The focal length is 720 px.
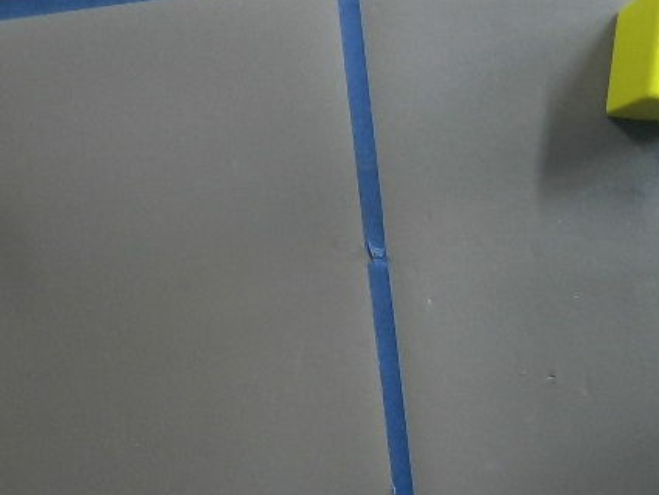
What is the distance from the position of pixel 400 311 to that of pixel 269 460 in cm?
9.7

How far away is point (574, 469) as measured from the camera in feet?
1.134

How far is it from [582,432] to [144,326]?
0.711 ft

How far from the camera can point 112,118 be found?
0.339 m

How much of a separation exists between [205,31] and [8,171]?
0.113 meters

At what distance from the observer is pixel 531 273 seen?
1.119ft

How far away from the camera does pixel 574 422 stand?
344 mm

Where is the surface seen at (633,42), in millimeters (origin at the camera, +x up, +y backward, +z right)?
(86, -311, 128)

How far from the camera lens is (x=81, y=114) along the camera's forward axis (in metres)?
0.339

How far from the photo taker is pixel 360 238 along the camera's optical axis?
341 mm

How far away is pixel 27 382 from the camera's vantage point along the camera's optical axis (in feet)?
1.134

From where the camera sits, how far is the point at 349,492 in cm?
34.7

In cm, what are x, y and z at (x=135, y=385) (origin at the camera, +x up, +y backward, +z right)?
(-6.7, -34.5, -9.4)

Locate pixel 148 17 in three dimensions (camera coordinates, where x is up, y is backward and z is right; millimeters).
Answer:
(105, -337, -83)

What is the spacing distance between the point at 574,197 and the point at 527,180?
0.023 meters

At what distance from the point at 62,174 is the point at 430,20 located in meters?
0.184

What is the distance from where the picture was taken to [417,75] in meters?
0.337

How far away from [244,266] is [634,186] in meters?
0.186
